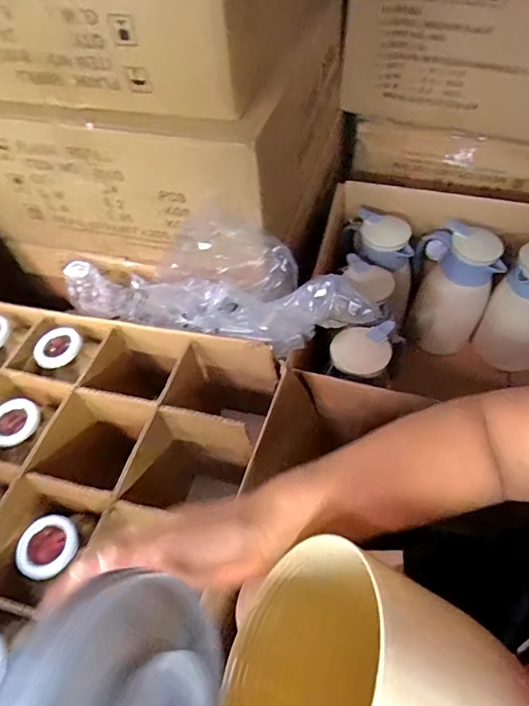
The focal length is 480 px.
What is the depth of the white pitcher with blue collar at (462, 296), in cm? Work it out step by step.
Edge pixels: (469, 225), (445, 355)
Actual size ≈ 25.8 cm
Apparent size = √((469 − 445)² + (355 − 225)²) = 132 px
Depth = focal length × actual size ÷ apparent size = 480 × 25.8 ÷ 132 = 93.8 cm
